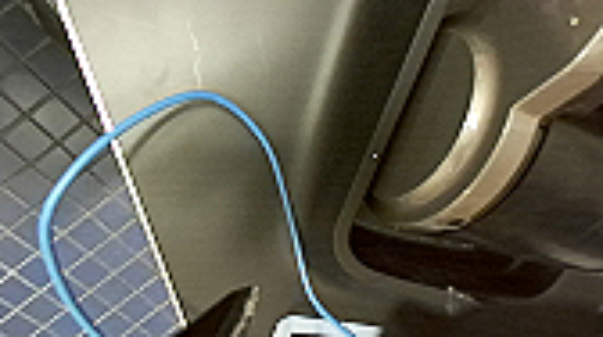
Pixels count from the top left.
Of the point at <141, 259> and the point at <145, 145>, the more remote from the camera is the point at <141, 259>.
Of the point at <310, 16> and the point at <550, 209>, the more remote from the camera is the point at <310, 16>.
Of the point at <328, 23> and the point at <529, 220>, the more remote from the camera is the point at <328, 23>.
The distance from the camera to the point at <400, 55> is 7.1 inches.
The point at <141, 259> and the point at <400, 55> sit about 20.9 inches from each other.
The segment joining the point at <550, 209> and the point at <328, 23> has a length of 6.3 inches.
